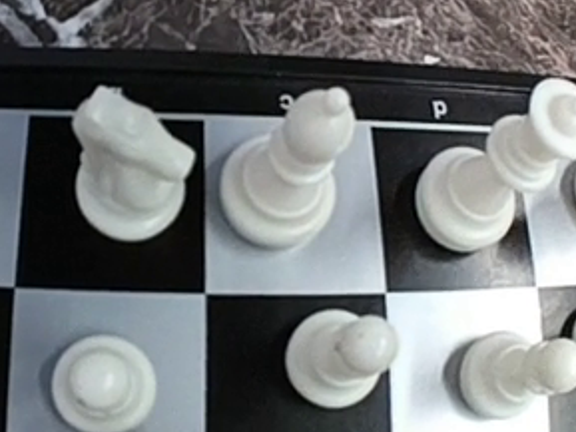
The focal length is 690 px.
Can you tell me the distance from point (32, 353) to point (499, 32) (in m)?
0.133

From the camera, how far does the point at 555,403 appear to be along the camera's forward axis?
0.394 ft

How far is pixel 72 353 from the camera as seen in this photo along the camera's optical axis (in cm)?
10.0

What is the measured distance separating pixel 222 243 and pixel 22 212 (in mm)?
34

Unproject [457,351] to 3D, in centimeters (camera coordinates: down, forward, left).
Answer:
(2.4, 11.9, -3.1)

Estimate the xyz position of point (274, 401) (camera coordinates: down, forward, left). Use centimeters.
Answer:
(3.0, 10.9, 0.2)

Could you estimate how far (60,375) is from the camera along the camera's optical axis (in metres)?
0.098

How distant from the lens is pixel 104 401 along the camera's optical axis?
0.272 ft

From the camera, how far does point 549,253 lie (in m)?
0.129

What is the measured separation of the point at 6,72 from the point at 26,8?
31 millimetres

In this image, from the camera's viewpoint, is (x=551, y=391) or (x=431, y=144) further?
(x=431, y=144)

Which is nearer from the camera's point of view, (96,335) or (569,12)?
(96,335)

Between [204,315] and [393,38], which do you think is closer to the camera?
[204,315]

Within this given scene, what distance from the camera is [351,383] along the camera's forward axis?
104 mm

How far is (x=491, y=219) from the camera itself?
11.8cm

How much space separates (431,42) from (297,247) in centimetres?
7.1

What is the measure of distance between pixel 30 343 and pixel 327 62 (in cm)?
7.6

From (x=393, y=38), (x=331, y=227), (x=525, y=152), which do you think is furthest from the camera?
(x=393, y=38)

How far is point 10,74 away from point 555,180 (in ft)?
0.358

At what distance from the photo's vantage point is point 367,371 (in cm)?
9.3

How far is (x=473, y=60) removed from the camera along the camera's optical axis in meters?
0.161

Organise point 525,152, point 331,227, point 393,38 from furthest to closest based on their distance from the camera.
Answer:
point 393,38, point 331,227, point 525,152

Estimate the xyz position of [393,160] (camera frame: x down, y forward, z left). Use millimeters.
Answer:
(-10, 127, -20)
